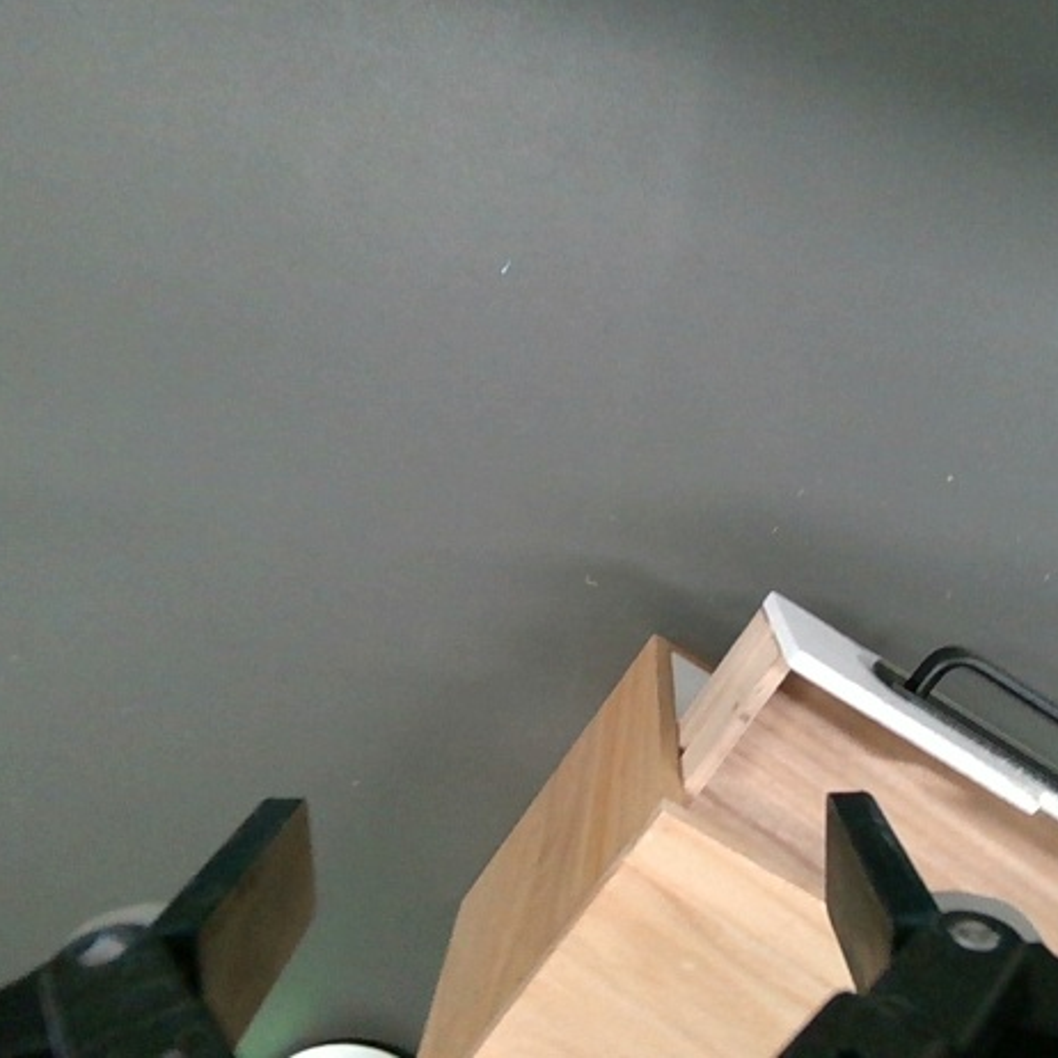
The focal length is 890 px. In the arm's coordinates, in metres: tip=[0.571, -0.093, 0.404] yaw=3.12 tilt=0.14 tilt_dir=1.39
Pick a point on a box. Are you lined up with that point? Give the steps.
Box: at (621, 919)
Where the gripper would land: (626, 470)
Offset right in the image ≈ 0.001 m
Offset up in the image ≈ -0.172 m
Image right, in the arm's axes = (cos(yaw), sin(yaw)) = (cos(3.12), sin(3.12)) = (-1.000, 0.022)
Image up, in the arm's axes = (-sin(yaw), cos(yaw)) = (-0.022, -1.000)
Move = offset right · image right + offset up · image up = 0.001 · (-1.000, 0.022) + (-0.172) · (-0.022, -1.000) = (0.003, 0.172) m
Target = tip + move = (0.571, -0.093) + (0.003, 0.172) = (0.574, 0.079) m
Distance to move = √(0.003² + 0.172²) = 0.172 m
Lined up (within 0.02 m)? 0.172 ≥ 0.02, so no
